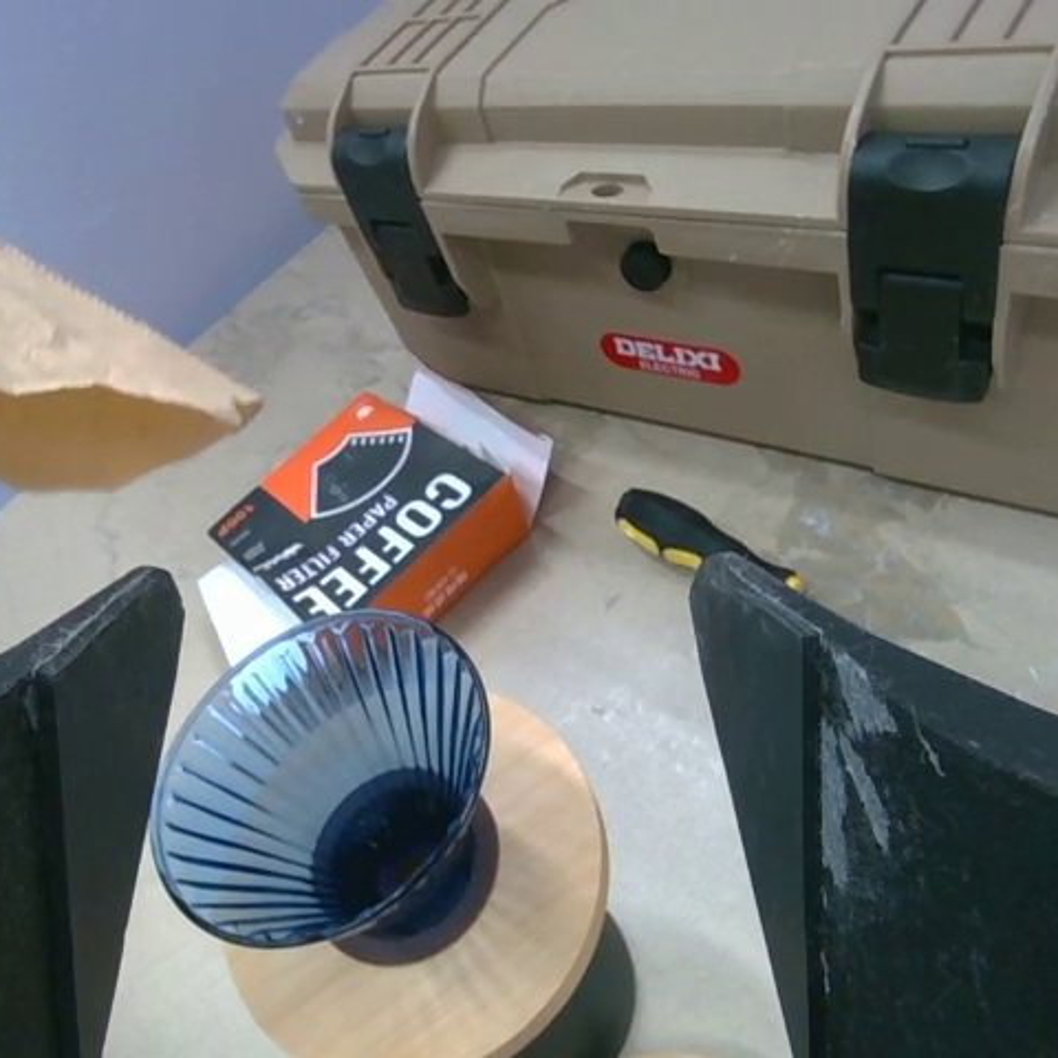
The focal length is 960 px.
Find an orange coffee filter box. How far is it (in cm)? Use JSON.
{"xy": [382, 519], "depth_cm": 51.6}
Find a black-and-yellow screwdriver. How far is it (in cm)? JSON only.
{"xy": [682, 538], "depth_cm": 47.4}
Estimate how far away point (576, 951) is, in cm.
25.3
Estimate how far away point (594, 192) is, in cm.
41.1
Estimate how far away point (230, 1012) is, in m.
0.425
